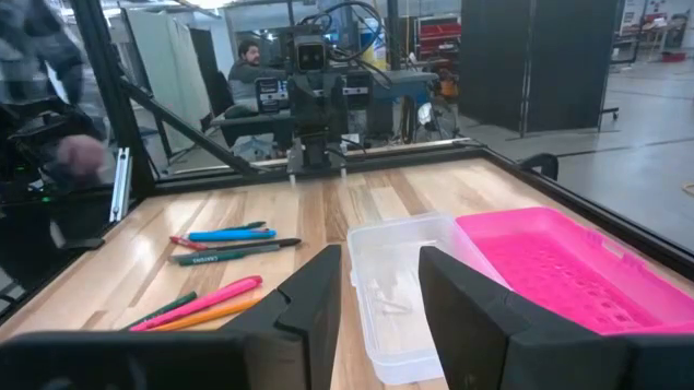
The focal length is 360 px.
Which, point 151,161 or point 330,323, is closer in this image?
point 330,323

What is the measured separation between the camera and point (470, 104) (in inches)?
192.62

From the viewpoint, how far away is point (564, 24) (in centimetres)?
369.5

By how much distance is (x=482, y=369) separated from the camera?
0.222 feet

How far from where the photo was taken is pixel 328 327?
0.254 feet

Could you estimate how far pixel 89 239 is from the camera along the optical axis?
0.549m

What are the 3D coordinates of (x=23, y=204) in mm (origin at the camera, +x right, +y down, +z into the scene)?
(-666, 20, 723)

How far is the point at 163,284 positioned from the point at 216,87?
4.975 meters

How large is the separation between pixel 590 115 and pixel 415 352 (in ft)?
15.604

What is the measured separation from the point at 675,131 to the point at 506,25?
2191mm

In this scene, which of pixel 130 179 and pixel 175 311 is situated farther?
pixel 130 179

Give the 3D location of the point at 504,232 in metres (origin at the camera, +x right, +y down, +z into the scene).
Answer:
(0.203, 0.048, 0.455)

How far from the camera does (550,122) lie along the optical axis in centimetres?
413.3

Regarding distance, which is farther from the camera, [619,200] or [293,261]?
[619,200]

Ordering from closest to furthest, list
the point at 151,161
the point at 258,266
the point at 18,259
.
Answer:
1. the point at 258,266
2. the point at 18,259
3. the point at 151,161

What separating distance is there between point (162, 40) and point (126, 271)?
4.954 m

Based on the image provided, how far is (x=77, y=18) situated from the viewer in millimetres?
607

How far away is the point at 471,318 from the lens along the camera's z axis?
0.071 metres

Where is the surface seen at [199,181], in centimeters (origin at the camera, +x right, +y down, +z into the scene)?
(-31.1, -2.8, 74.7)

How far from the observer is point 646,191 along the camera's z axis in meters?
2.650

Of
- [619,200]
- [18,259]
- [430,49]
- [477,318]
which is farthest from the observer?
[430,49]

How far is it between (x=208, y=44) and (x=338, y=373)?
17.115ft

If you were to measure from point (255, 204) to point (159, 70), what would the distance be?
4.689 meters
